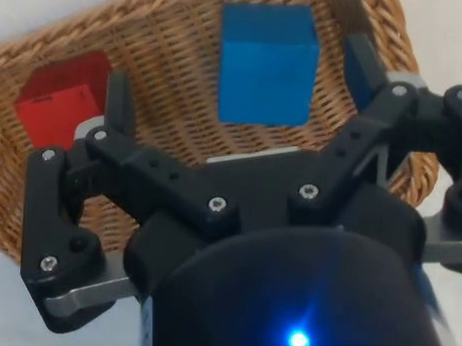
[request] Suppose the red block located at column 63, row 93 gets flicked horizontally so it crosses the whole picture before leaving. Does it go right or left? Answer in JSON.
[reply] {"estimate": "right"}
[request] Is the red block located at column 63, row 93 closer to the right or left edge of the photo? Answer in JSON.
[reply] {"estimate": "left"}
